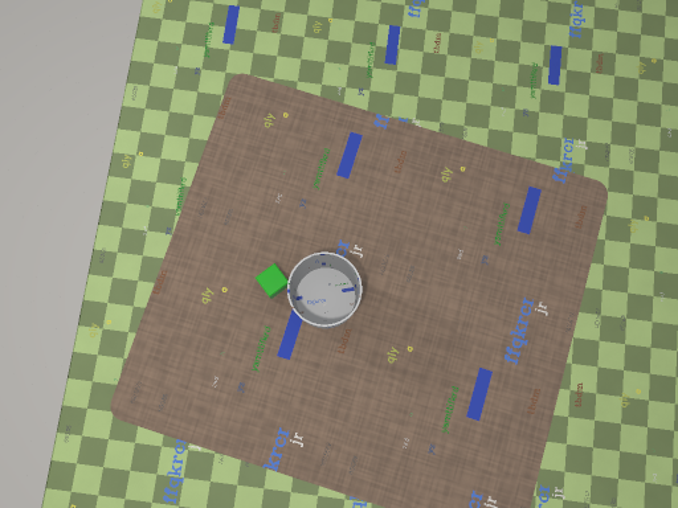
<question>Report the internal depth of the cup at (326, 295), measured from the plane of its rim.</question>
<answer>Approximately 7 cm</answer>
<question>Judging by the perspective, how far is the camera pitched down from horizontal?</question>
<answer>Approximately 81°</answer>
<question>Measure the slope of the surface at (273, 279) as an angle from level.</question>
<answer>Approximately 0°</answer>
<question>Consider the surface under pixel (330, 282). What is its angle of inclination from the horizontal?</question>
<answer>Approximately 0°</answer>
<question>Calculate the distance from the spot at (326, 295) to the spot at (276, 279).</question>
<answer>Approximately 5 cm</answer>
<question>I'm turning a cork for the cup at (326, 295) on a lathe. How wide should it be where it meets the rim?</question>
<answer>Approximately 6 cm</answer>
